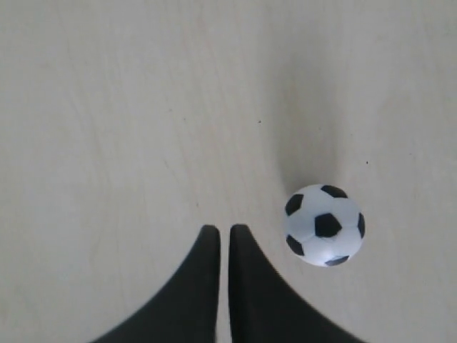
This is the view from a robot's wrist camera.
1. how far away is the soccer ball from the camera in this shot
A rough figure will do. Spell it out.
five inches
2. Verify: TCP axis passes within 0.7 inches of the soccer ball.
no
